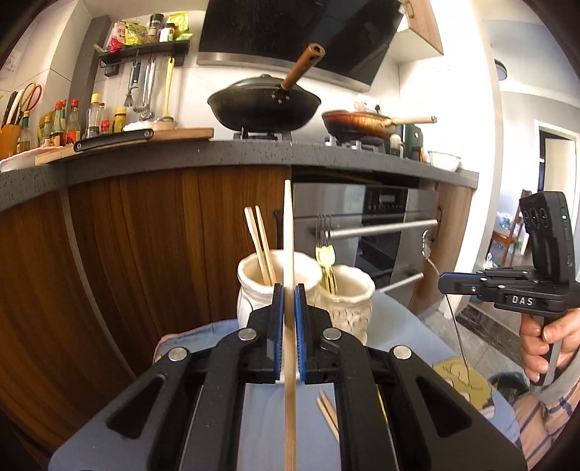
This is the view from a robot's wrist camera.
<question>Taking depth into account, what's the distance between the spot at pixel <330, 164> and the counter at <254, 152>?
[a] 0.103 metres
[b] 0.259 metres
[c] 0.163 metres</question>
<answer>[c] 0.163 metres</answer>
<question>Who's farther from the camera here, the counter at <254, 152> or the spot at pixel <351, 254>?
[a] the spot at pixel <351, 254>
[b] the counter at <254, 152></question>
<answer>[a] the spot at pixel <351, 254></answer>
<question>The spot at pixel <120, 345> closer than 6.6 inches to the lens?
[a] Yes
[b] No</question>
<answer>[b] No</answer>
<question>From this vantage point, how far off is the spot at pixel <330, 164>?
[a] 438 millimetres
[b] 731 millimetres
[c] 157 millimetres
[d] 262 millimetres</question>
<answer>[a] 438 millimetres</answer>
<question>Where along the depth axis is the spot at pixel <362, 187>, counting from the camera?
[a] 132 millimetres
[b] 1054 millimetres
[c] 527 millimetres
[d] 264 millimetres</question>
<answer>[c] 527 millimetres</answer>
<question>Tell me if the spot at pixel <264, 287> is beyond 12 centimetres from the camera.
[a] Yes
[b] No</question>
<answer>[a] Yes</answer>
